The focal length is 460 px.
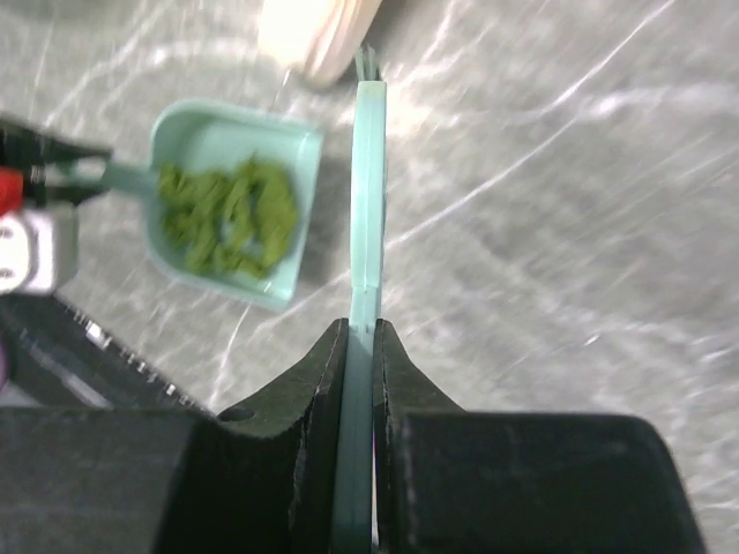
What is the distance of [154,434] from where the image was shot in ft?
0.104

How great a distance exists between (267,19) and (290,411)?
0.327 meters

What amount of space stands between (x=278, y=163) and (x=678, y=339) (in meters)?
0.347

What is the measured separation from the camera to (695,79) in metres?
0.333

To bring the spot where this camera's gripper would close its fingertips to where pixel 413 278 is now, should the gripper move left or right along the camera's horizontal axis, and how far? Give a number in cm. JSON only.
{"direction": "right", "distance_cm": 3.6}

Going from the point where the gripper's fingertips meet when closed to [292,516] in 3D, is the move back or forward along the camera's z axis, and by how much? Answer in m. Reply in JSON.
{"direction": "back", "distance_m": 0.091}

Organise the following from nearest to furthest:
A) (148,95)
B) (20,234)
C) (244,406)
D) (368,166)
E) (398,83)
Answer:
(244,406) → (368,166) → (20,234) → (398,83) → (148,95)

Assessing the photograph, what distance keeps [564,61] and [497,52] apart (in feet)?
0.169

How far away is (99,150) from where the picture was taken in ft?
1.109

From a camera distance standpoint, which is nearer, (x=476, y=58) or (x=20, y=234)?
(x=20, y=234)

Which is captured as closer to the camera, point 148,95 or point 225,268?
point 225,268

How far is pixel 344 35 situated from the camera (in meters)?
0.323

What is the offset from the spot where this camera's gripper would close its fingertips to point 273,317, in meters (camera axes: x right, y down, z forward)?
(-0.093, 0.022, 0.274)

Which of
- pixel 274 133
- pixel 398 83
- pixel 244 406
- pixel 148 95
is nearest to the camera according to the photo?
pixel 244 406

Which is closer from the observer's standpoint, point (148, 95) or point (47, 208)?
point (47, 208)

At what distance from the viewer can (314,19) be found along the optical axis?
0.307 metres

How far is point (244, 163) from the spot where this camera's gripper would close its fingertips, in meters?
0.243

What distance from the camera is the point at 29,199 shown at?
0.212 metres

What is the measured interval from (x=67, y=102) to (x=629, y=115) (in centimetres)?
49.8

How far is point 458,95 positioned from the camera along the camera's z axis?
0.364 m

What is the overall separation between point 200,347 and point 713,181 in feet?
1.519

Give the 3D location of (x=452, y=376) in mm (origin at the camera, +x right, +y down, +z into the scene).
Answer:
(65, 90, 401)

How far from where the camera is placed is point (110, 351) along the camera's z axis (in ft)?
1.512

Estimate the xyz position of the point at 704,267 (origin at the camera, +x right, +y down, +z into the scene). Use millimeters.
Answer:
(255, -6, 351)

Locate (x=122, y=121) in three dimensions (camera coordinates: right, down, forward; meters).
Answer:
(-0.239, -0.143, 0.420)

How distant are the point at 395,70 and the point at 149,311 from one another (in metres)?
0.324

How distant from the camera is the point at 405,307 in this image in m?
0.399
